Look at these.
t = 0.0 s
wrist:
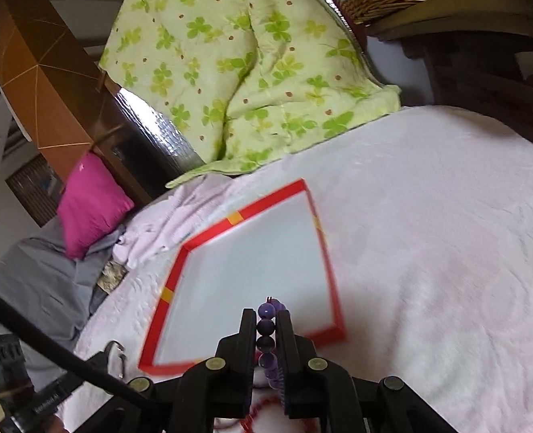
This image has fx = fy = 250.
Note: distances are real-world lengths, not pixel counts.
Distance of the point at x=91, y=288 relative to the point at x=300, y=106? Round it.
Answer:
About 35 in.
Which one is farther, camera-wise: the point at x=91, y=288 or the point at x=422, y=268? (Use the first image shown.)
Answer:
The point at x=91, y=288.
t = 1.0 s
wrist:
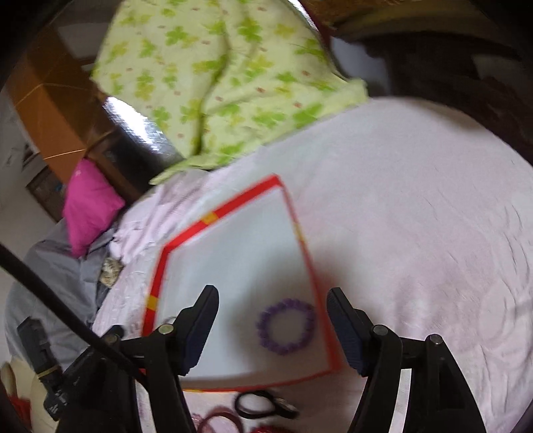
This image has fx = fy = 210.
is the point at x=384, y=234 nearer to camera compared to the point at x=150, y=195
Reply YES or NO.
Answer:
YES.
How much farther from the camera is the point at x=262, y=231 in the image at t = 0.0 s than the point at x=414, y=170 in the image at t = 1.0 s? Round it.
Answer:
7 in.
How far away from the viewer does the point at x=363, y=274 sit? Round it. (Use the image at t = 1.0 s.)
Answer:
About 7 in.
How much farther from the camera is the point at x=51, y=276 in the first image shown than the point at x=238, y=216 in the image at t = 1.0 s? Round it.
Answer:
13 in.
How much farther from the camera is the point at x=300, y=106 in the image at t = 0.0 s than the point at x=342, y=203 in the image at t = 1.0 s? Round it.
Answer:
19 in.
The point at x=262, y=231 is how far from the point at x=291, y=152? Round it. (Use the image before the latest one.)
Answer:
About 13 in.
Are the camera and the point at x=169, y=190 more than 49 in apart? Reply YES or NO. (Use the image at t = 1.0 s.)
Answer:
NO.
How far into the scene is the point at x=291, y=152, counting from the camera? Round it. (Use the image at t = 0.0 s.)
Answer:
About 25 in.
